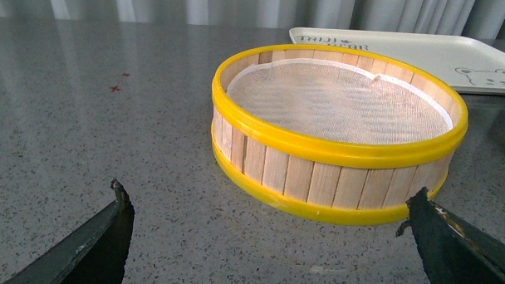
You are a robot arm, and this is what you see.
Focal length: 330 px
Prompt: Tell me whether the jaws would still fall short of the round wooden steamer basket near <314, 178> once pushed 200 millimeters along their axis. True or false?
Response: false

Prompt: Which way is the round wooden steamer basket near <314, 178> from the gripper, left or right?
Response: right

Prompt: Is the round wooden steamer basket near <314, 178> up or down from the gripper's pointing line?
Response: down

